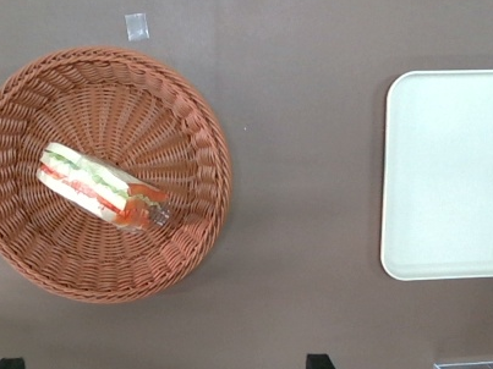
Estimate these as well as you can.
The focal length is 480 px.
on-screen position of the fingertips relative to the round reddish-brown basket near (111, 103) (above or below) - Below
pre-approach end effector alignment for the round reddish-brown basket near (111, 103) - Left by 0.088 meters, then up by 0.086 meters
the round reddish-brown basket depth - 0.565 meters
